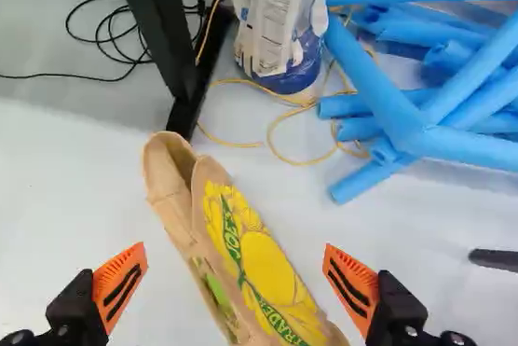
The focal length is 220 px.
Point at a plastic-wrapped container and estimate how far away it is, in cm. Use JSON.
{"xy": [282, 31], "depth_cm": 47.0}
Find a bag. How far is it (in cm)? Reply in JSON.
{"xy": [253, 250], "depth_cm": 45.8}
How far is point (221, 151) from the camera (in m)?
0.64
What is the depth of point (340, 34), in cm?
55.2
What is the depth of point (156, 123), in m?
0.65
